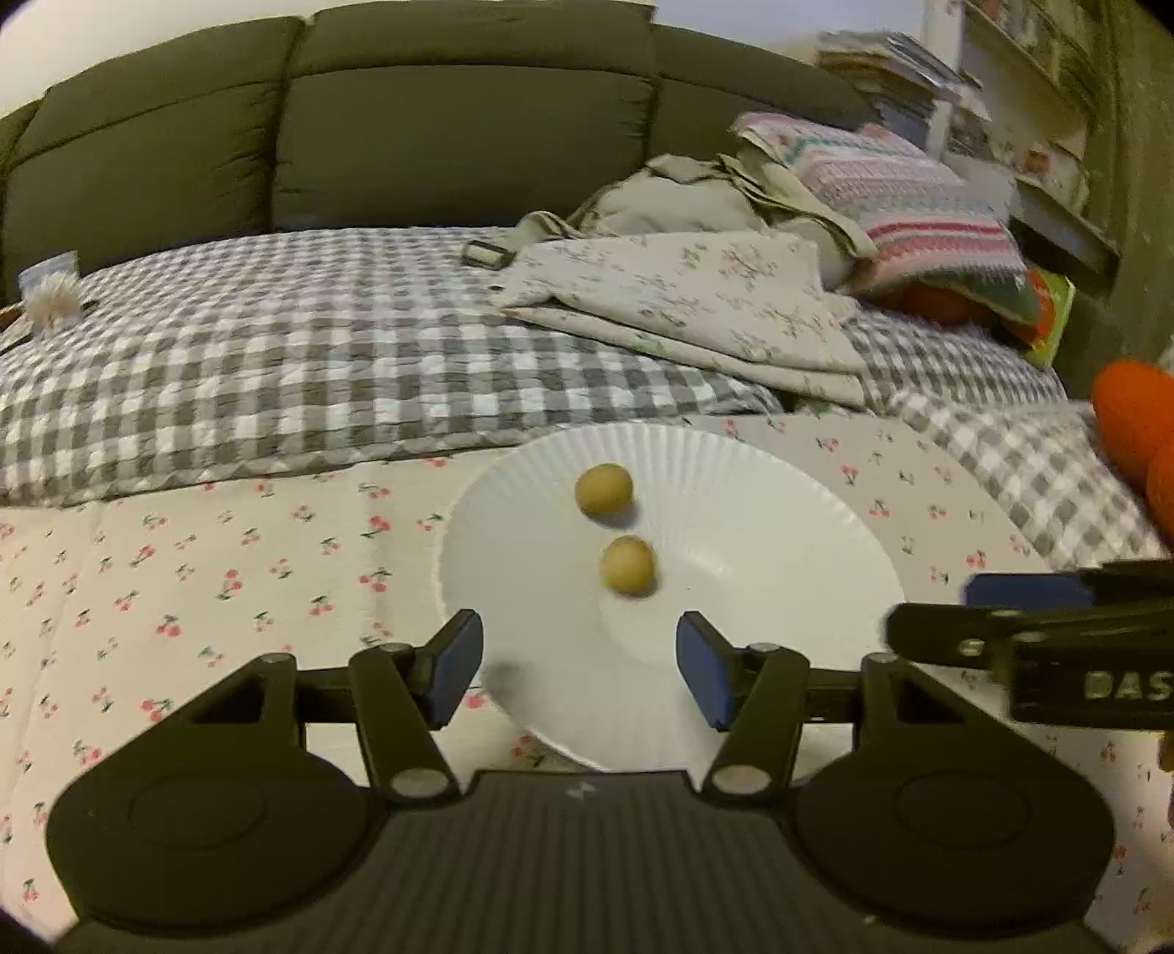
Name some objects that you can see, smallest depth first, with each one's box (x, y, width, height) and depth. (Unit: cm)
- green olive: [599, 535, 58, 60], 25.4 cm
- green olive: [575, 463, 58, 54], 27.7 cm
- white paper plate: [438, 423, 465, 357], 28.5 cm
- gray checkered blanket: [0, 229, 781, 274], 31.8 cm
- gray checkered blanket: [844, 310, 222, 105], 47.2 cm
- floral cloth: [493, 232, 371, 175], 47.5 cm
- striped pillow: [732, 113, 298, 181], 48.7 cm
- beige clothing: [498, 148, 377, 142], 60.3 cm
- dark green sofa: [0, 0, 872, 298], 64.2 cm

